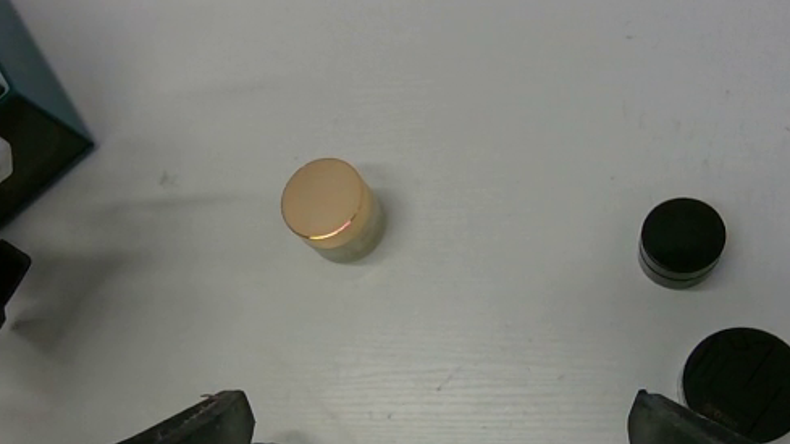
Input: Identify whether the gold-lidded jar at (x=331, y=210) is left or right of the gripper in the image. Return JSON.
Output: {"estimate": "left"}
Input: Compute the distance along the gripper's forward axis from the finger tips to the gold-lidded jar at (x=331, y=210). Measure in cm. A rough figure will do. Return JSON.
Output: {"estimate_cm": 22}
